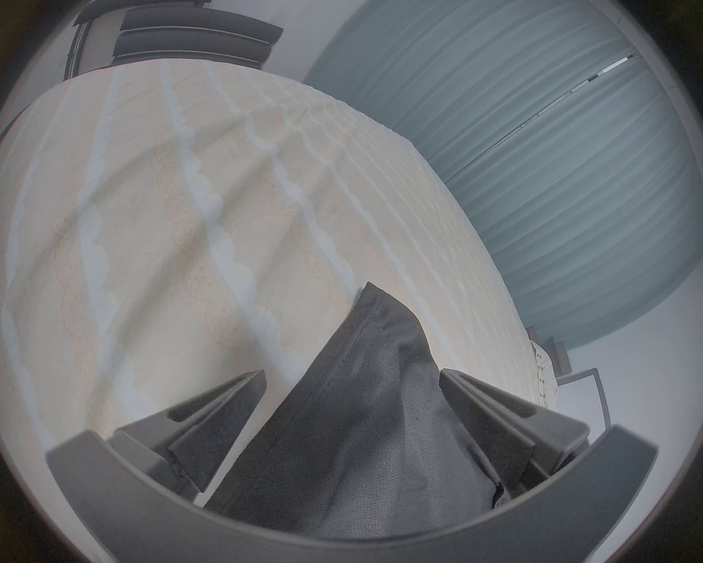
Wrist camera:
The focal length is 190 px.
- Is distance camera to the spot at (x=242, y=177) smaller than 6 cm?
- No
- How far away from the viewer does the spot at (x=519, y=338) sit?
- Around 61 cm
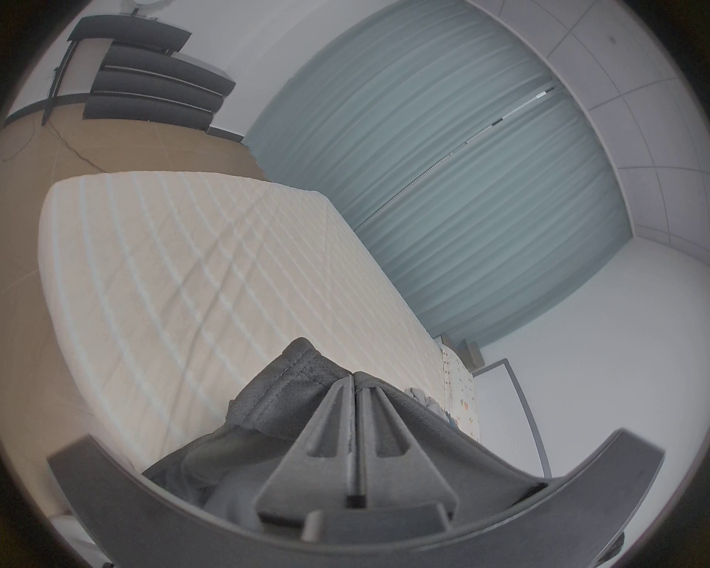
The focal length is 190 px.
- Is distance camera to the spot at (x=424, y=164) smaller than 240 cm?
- Yes
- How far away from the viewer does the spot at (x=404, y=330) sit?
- Around 108 cm
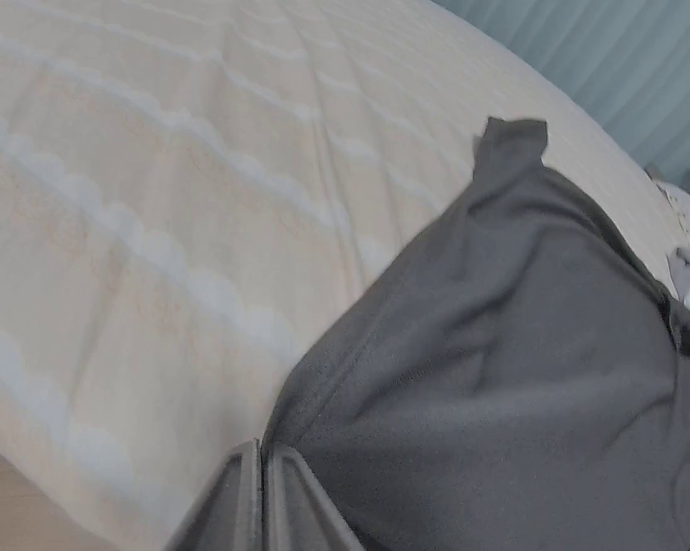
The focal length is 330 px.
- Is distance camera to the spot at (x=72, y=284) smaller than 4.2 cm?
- No
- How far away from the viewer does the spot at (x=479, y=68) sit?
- Around 53 cm
